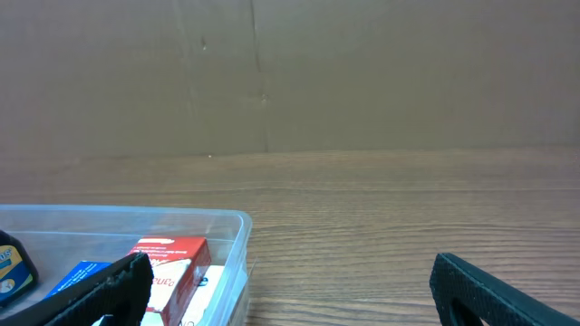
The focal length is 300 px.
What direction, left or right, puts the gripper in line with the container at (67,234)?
left
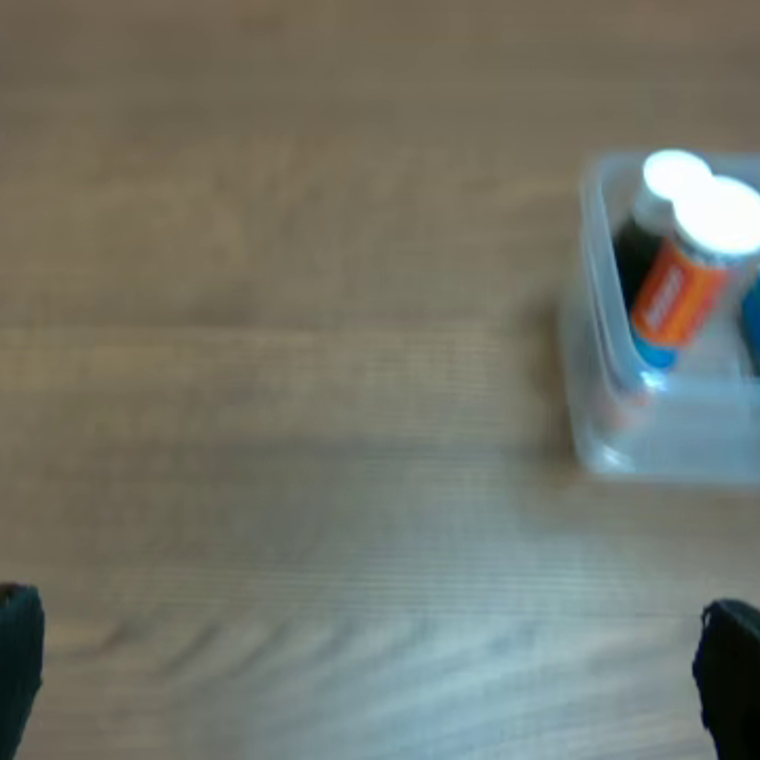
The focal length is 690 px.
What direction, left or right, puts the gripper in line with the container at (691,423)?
right
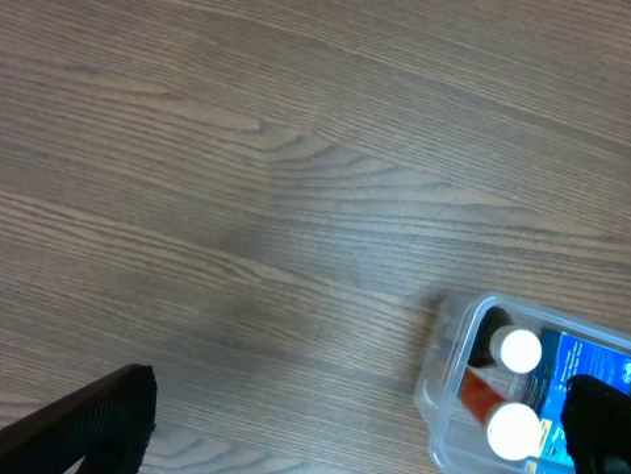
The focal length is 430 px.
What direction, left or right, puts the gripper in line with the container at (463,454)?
right
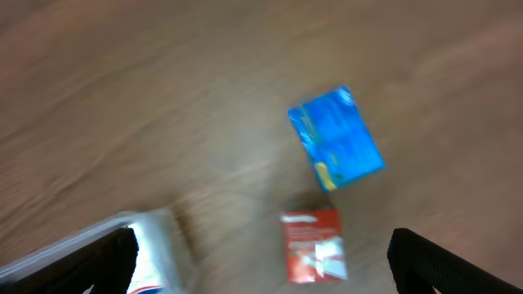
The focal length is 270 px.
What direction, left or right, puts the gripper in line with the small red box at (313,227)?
right
